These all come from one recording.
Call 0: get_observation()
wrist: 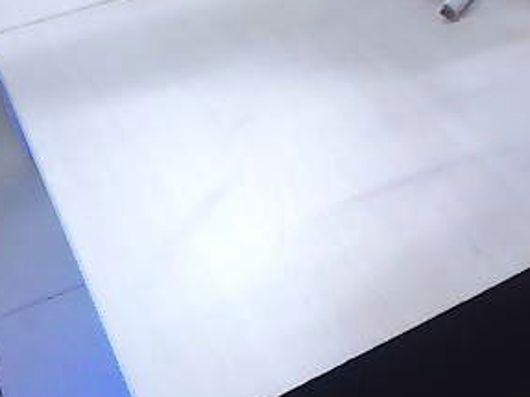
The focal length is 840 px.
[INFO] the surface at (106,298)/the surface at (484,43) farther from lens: surface at (484,43)
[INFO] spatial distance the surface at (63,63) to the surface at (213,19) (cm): 10.5
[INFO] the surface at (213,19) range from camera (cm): 57.7
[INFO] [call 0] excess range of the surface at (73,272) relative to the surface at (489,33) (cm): 91.8
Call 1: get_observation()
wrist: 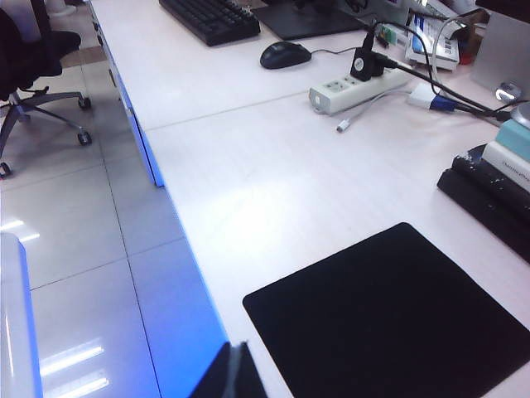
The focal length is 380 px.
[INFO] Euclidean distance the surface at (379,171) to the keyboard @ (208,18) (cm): 61.9
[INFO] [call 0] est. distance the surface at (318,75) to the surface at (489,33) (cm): 11.7
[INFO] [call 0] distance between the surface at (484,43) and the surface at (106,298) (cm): 29.1
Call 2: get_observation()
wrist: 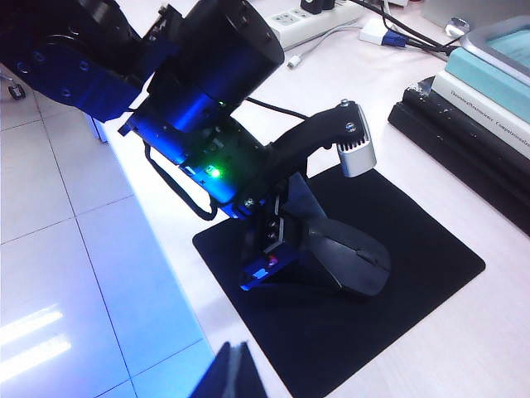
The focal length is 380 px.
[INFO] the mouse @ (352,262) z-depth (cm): 32.4
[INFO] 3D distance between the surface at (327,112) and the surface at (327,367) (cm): 19.6
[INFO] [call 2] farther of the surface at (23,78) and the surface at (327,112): surface at (327,112)
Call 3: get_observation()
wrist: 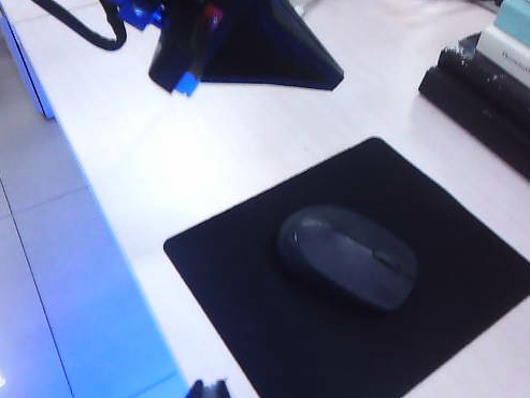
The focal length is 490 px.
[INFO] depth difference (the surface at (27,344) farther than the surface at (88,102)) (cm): 64.0
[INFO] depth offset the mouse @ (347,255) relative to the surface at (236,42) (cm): 9.6
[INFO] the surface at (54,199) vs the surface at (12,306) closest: surface at (12,306)
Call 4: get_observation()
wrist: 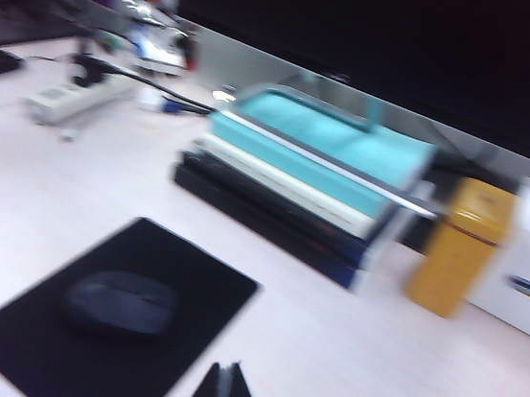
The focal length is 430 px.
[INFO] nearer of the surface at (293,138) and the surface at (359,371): surface at (359,371)
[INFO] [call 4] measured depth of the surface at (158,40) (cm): 90.8
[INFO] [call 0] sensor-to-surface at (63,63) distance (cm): 55.2
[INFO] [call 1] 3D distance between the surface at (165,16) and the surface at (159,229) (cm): 79.2
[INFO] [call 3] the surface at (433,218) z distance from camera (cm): 39.0
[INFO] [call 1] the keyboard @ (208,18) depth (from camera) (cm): 90.2
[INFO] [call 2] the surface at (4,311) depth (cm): 110.7
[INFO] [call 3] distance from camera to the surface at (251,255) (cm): 36.0
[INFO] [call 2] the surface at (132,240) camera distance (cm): 127.5
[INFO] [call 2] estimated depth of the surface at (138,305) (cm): 113.0
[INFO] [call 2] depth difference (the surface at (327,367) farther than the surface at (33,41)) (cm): 8.9
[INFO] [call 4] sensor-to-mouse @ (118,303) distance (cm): 39.6
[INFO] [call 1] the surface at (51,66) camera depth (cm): 167.9
